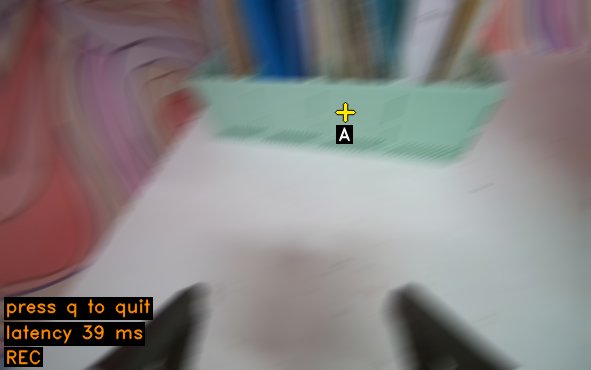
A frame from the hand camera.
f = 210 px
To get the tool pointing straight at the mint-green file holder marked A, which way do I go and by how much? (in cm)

Translate 5.4 centimetres to the right and 5.0 centimetres up.

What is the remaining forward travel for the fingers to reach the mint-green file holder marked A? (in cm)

About 17.1 centimetres, forward only.

